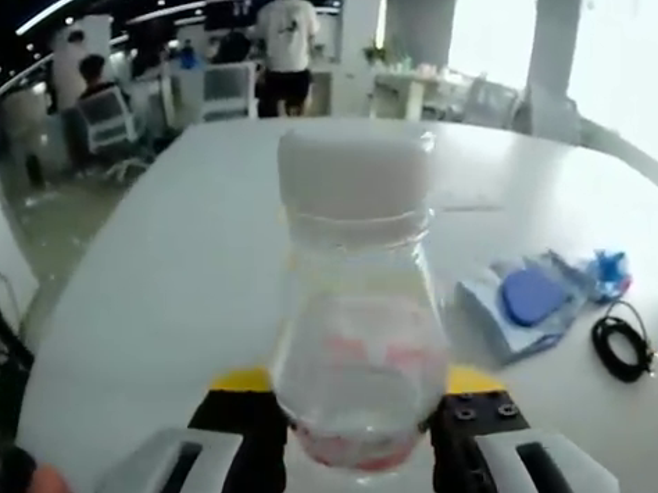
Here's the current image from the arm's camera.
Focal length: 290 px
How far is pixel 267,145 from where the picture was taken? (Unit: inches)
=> Roughly 27.4 inches from the viewpoint.
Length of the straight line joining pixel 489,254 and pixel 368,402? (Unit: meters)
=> They're about 0.377 meters apart.
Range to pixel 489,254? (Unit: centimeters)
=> It's about 37.9 centimeters away.
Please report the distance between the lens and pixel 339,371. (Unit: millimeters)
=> It's 79 millimeters away.
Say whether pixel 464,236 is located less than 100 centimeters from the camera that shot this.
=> Yes
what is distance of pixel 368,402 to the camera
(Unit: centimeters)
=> I'd say 7.4 centimeters.
